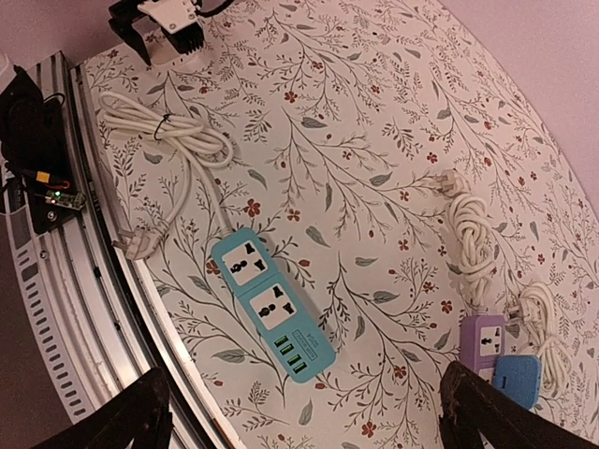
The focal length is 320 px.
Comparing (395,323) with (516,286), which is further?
(516,286)

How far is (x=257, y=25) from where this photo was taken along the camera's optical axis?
0.435m

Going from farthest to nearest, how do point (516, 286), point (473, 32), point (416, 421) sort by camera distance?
point (473, 32)
point (516, 286)
point (416, 421)

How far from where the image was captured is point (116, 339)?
0.283 meters

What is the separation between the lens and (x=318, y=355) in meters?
0.283

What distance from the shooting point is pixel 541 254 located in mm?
391

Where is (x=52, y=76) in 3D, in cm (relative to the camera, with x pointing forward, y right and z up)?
(36.3, -39.3, 23.2)

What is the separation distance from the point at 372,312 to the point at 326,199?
0.137m

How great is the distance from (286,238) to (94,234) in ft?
0.724

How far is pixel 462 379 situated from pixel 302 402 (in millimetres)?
260

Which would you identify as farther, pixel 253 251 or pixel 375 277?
pixel 375 277

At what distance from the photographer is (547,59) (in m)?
0.409

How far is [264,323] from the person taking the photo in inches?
11.24

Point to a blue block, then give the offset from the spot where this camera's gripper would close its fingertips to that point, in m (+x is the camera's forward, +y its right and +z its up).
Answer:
(518,379), offset (0.171, 0.237, -0.119)

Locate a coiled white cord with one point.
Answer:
(182, 136)

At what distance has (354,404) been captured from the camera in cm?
30.0

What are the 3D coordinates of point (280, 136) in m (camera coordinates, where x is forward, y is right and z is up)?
(0.379, -0.025, 0.105)

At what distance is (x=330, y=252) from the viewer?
1.136ft

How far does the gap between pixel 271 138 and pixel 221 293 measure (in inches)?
7.47
